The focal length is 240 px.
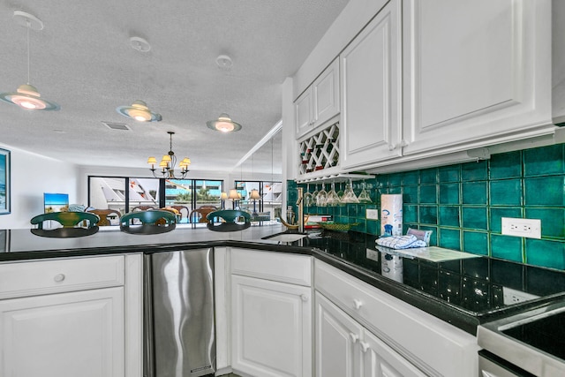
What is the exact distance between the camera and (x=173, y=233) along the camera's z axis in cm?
179

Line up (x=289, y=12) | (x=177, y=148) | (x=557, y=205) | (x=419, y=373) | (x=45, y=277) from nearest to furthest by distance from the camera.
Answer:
(x=419, y=373)
(x=557, y=205)
(x=45, y=277)
(x=289, y=12)
(x=177, y=148)

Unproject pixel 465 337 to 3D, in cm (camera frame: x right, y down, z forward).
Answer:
(43, 35, 57)

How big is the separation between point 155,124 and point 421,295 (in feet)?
13.8

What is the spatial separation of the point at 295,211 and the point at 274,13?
1602 mm

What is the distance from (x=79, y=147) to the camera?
219 inches

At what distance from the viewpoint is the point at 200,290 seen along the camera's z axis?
1555mm

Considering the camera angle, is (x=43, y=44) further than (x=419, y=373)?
Yes

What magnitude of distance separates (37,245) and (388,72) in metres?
2.07

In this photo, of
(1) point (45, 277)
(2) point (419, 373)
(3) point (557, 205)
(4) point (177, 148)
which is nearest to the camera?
(2) point (419, 373)

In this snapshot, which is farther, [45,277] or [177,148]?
[177,148]

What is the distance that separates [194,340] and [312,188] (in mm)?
1571

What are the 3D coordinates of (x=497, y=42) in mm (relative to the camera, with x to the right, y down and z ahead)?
(650, -441, 736)

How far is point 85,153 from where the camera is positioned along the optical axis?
6.20 meters

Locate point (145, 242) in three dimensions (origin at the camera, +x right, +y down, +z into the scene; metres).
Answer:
(-0.84, 0.33, 1.49)

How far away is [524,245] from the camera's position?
3.04ft

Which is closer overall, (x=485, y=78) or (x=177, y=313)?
(x=485, y=78)

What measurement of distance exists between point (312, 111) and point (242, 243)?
1.15 m

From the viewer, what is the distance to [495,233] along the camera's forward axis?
3.33 feet

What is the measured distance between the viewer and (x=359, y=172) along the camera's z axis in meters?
1.62

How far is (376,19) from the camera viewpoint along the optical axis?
1238 mm

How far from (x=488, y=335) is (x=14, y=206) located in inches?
312

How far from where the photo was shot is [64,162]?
297 inches
